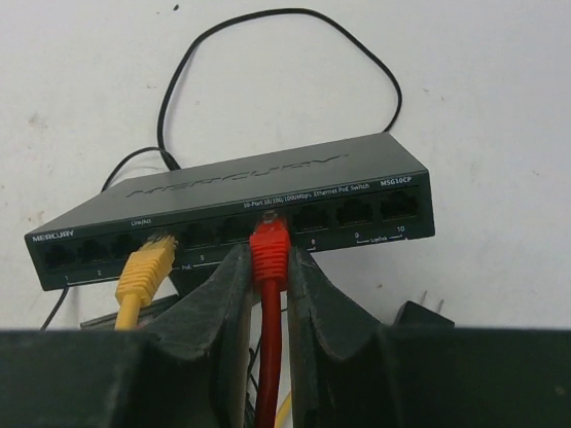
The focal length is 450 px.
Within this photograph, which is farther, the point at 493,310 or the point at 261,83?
the point at 261,83

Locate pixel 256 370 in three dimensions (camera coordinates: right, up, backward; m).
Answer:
(-0.019, -0.103, -0.295)

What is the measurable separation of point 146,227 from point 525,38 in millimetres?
454

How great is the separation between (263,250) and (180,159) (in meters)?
0.258

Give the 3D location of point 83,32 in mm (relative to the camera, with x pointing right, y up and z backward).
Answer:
(-200, 180, -432)

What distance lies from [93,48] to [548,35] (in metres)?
0.463

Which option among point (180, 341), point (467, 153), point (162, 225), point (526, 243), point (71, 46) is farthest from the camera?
point (71, 46)

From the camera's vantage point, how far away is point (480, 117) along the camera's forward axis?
410 mm

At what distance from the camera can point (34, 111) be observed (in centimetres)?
38.9

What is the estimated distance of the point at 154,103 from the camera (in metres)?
0.399

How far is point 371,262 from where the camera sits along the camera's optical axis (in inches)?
13.60

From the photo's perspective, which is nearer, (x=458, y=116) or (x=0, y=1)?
(x=458, y=116)

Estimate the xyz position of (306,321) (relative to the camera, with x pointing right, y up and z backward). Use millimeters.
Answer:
(4, -21, -86)

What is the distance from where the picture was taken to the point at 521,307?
1.104 ft

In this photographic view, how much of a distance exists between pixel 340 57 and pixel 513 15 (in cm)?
20.2

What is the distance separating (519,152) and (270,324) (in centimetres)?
35.0

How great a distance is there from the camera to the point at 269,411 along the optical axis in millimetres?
125

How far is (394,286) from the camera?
0.339m

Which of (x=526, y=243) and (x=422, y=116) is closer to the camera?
(x=526, y=243)

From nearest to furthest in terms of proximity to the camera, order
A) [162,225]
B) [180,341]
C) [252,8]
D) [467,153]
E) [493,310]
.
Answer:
[180,341] < [162,225] < [493,310] < [467,153] < [252,8]

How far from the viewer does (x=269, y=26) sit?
1.463ft

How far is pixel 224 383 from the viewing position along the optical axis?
0.224 feet

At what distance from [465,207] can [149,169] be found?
0.264 metres
